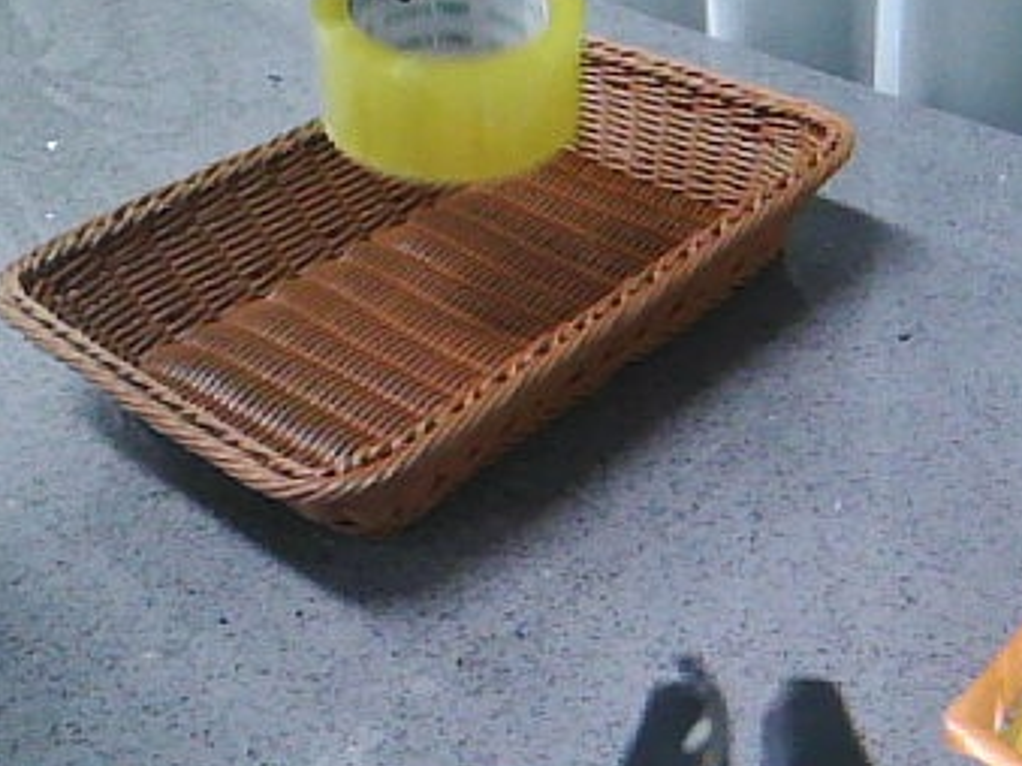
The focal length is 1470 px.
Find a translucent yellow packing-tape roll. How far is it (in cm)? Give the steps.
Position in the image: (450, 85)
Endpoints: (321, 63), (580, 63)
Apparent span = 580 - 321 = 259 px
True span ≈ 10.5 cm
Depth = focal length · true span / apparent span = 1470 · 10.5 / 259 = 59.6 cm
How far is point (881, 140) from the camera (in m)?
0.83
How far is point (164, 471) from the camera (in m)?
0.63
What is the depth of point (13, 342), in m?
0.71
